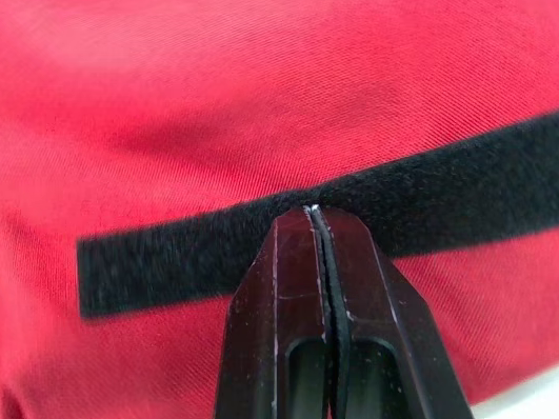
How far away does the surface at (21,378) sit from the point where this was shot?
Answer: 97 mm.
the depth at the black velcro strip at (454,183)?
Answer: 99 mm.
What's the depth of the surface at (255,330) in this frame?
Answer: 61 mm.
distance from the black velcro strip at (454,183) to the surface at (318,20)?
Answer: 53 mm.
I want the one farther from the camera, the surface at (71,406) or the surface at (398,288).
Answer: The surface at (71,406).
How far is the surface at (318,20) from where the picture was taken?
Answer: 102 mm.
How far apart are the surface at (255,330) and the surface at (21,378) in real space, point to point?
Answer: 73 mm.
